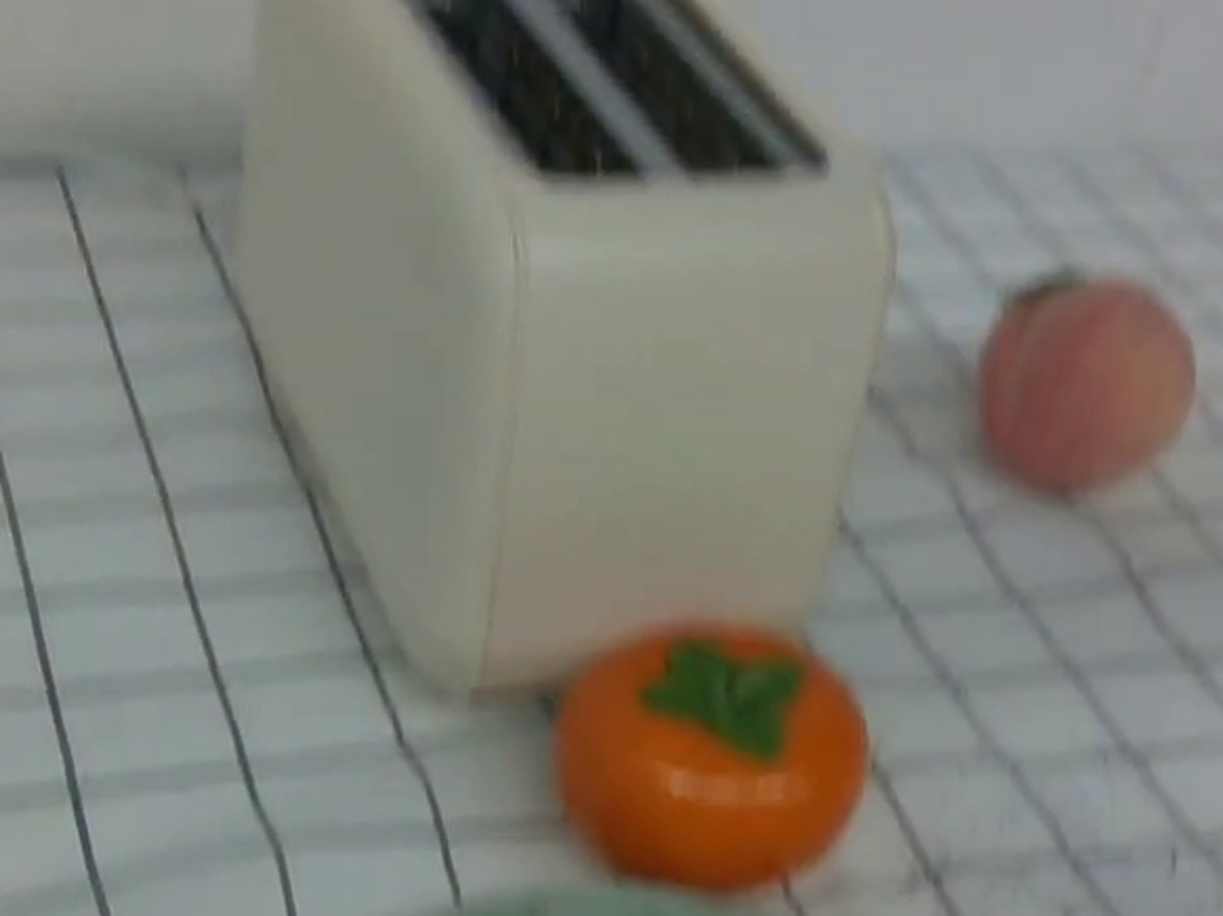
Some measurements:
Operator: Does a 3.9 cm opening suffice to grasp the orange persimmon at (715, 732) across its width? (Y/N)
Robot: N
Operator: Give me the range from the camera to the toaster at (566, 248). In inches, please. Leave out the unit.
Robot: 18.3
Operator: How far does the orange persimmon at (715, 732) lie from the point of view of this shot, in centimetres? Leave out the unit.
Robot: 51.8
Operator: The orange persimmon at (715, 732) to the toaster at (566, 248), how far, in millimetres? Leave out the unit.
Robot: 136
